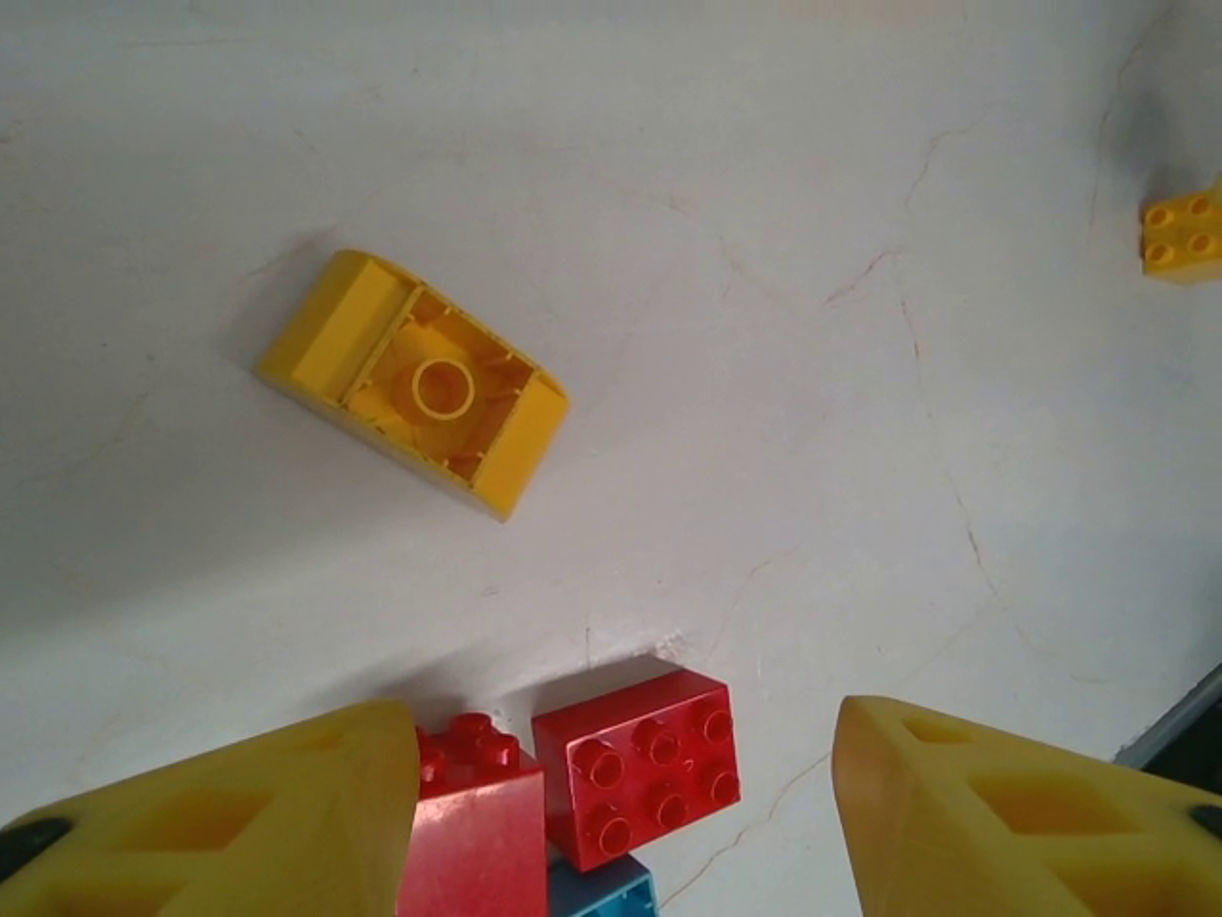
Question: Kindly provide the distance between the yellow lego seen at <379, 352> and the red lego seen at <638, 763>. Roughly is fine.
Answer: Approximately 0.11 metres.

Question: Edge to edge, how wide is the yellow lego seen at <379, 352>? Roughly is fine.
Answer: About 0.03 metres.

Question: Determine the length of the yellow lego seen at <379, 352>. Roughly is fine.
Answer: Maybe 0.06 metres.

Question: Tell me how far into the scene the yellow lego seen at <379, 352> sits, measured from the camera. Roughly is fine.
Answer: I'd say 0.15 metres.

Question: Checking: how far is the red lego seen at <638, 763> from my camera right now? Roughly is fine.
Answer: Around 0.18 metres.

